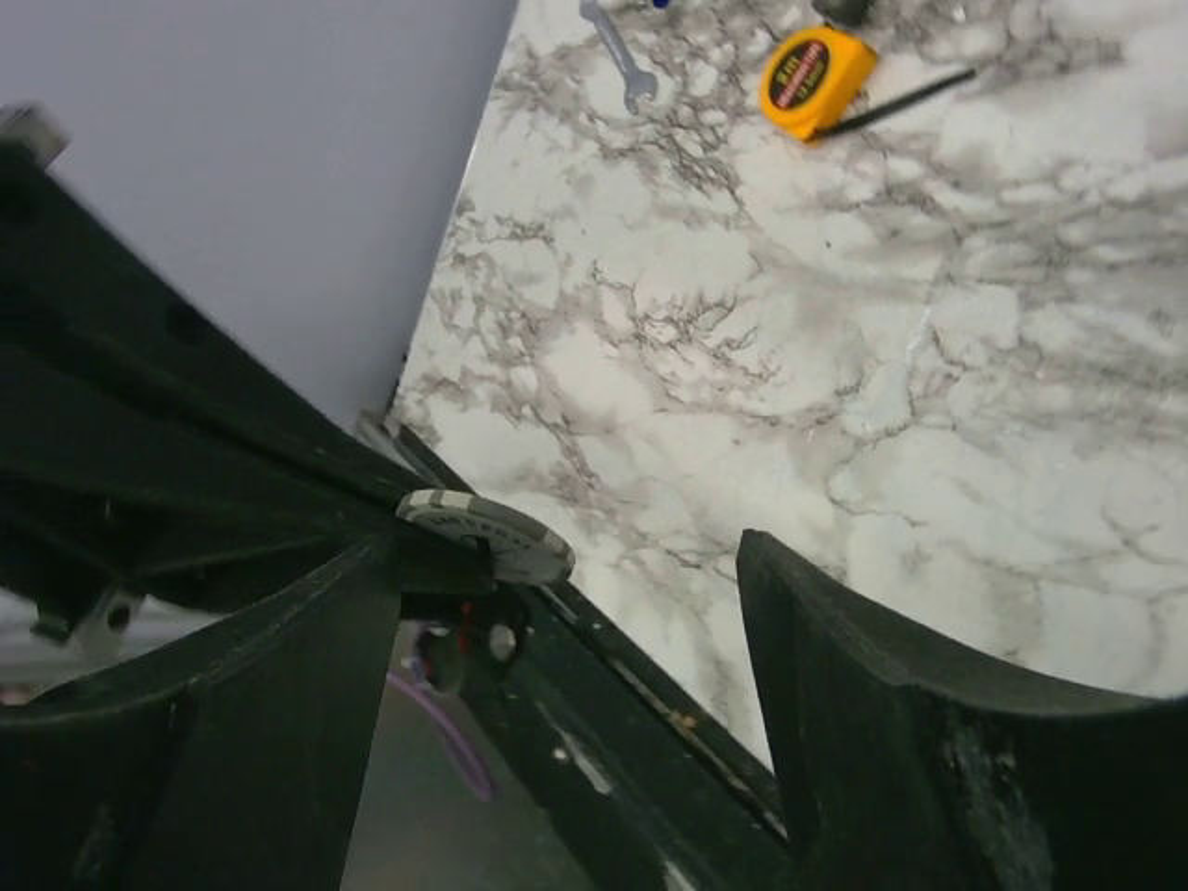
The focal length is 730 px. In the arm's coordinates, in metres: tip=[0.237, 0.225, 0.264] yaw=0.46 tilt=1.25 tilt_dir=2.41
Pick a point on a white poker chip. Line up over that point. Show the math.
White poker chip: pixel (529, 555)
Spot straight below the gripper: (569, 545)
Error right in the picture ≈ -0.009 m
Error up in the picture ≈ -0.002 m
Picture right, in the arm's axes = (cos(yaw), sin(yaw)) = (cos(0.46), sin(0.46)) = (0.896, 0.444)
Picture up, in the arm's axes = (-sin(yaw), cos(yaw)) = (-0.444, 0.896)
Move = error right * picture right + error up * picture up = -0.009 * (0.896, 0.444) + (-0.002) * (-0.444, 0.896) = (-0.007, -0.006) m
Goal = tip + move = (0.237, 0.225) + (-0.007, -0.006) = (0.230, 0.219) m
Distance to move = sqrt((-0.007)^2 + (-0.006)^2) = 0.009 m
Lined up before moving (within 0.02 m)? 0.009 < 0.02, so yes
